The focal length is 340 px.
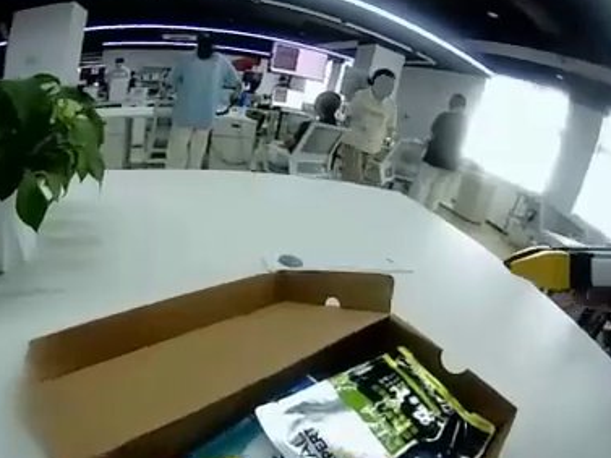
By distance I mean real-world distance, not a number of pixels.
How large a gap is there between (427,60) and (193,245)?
220.95 inches

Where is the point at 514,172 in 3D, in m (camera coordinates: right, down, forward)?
(2.806, -0.916, 4.000)

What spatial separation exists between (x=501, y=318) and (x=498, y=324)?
3.4cm

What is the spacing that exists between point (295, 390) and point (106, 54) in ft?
21.857

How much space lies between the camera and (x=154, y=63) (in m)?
5.213

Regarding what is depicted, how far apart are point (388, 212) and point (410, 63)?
539.2 cm

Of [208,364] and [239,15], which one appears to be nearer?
[208,364]

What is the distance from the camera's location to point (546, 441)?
0.283 metres

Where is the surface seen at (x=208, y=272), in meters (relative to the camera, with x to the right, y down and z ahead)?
(-0.139, 0.060, 0.472)

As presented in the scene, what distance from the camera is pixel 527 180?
3854 mm

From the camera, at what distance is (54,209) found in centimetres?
57.7

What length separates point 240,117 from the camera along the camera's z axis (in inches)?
113.10

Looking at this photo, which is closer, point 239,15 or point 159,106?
point 159,106

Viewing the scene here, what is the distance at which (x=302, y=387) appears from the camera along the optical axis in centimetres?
22.1

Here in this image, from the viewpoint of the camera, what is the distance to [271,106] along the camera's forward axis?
3137mm

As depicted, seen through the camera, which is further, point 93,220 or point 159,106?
point 159,106

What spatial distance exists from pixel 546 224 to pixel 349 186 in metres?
2.160

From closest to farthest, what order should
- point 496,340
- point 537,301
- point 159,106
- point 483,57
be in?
point 496,340 → point 537,301 → point 159,106 → point 483,57

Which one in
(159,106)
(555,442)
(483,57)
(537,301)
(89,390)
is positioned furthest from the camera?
(483,57)

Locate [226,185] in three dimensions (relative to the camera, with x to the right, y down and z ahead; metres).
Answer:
(-0.205, -0.119, 0.880)

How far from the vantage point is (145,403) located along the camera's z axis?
6.87 inches

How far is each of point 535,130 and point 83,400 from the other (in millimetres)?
5066

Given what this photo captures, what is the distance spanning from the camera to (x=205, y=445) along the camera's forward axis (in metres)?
0.178
